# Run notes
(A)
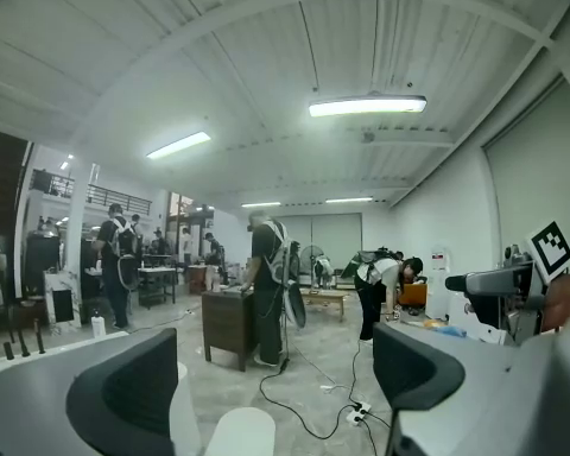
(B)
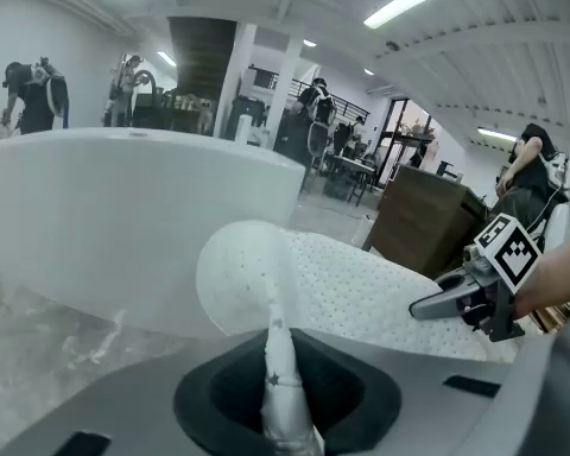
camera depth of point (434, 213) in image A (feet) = 10
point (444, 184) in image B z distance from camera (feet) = 2
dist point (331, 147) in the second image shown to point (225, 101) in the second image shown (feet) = 7
